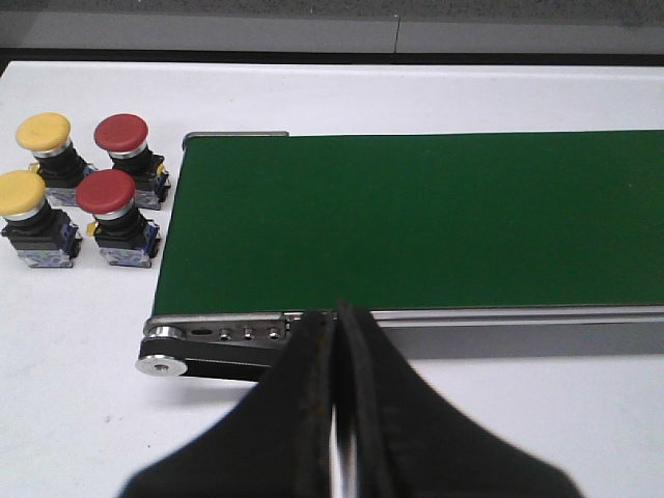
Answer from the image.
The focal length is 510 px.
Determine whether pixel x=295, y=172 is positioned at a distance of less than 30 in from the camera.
yep
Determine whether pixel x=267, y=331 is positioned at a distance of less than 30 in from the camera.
yep
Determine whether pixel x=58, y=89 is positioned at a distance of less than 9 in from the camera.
nope
